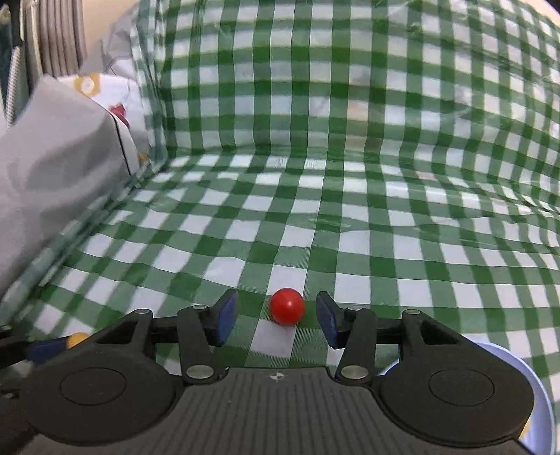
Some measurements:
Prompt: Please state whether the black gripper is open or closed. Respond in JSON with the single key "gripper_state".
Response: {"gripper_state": "open"}

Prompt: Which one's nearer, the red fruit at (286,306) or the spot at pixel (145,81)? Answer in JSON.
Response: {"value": "red fruit at (286,306)"}

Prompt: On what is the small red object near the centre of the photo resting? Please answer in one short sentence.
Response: The small red object is resting on a green and white checked cloth.

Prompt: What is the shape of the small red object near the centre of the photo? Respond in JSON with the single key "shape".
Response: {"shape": "round"}

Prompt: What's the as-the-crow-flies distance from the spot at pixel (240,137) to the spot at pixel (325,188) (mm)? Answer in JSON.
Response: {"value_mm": 181}

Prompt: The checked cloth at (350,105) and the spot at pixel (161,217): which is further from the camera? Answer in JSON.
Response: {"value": "checked cloth at (350,105)"}

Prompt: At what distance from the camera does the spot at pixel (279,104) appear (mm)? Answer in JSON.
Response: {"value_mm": 387}

